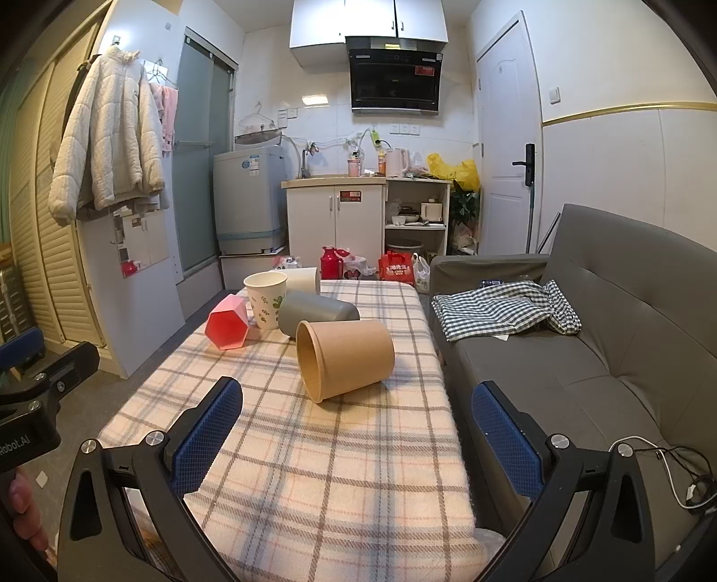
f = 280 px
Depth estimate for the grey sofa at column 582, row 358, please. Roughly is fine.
0.62m.
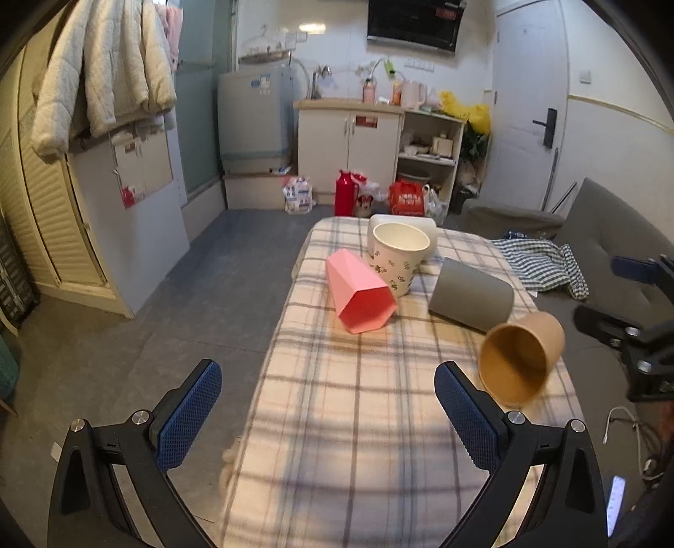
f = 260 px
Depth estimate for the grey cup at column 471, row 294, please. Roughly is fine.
0.27m.
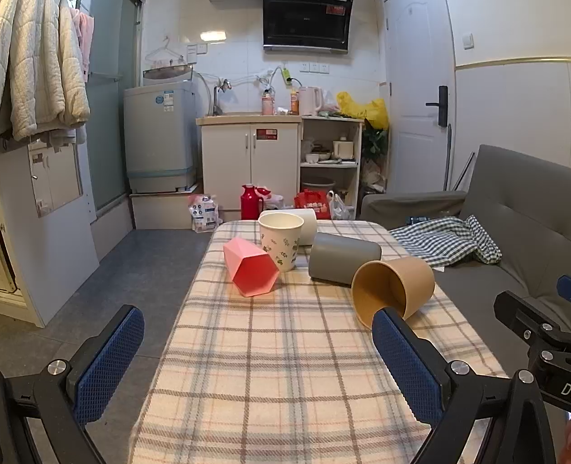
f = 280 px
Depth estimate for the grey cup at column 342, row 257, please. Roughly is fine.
0.39m.
